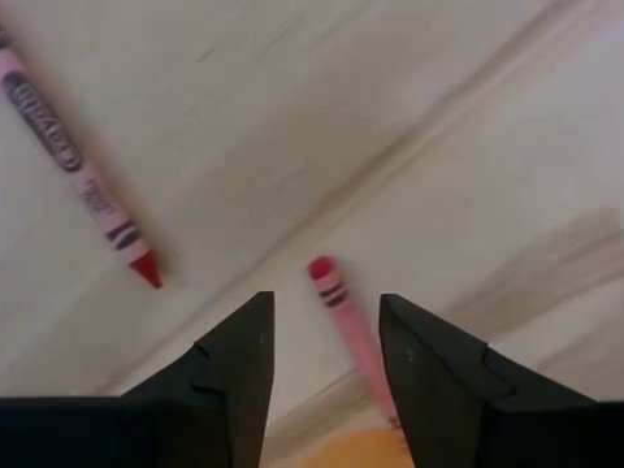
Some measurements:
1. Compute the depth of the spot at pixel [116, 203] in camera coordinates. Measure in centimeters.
12.6 cm
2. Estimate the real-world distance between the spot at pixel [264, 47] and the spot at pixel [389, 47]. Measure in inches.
1.3 in
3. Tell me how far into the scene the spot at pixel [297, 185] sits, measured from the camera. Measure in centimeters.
12.7 cm
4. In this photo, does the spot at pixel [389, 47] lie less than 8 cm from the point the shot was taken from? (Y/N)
N
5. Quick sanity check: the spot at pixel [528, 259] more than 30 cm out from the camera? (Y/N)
N
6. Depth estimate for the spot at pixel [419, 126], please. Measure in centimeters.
12.2 cm
